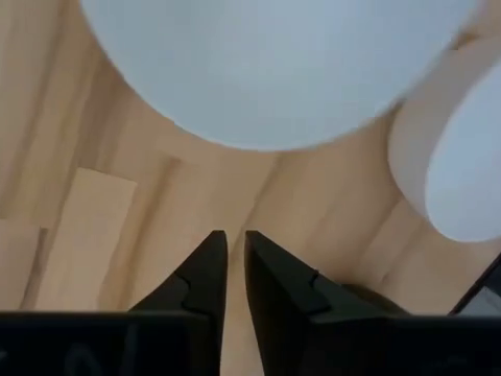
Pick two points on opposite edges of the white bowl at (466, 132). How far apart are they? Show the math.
Real size ≈ 14.4 cm
Edges: (465, 47), (465, 240)
Size in the image = 240 - 47 = 193 px
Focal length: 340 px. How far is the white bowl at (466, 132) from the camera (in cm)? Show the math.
Distance from the camera = focal length × real size / size in the image = 340 × 14.4 / 193 = 25.4 cm
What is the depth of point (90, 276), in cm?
25.7
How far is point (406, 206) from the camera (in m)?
0.314
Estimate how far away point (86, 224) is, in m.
0.235
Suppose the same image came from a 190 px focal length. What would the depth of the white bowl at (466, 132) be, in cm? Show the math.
Distance from the camera = focal length × real size / size in the image = 190 × 14.4 / 193 = 14.2 cm
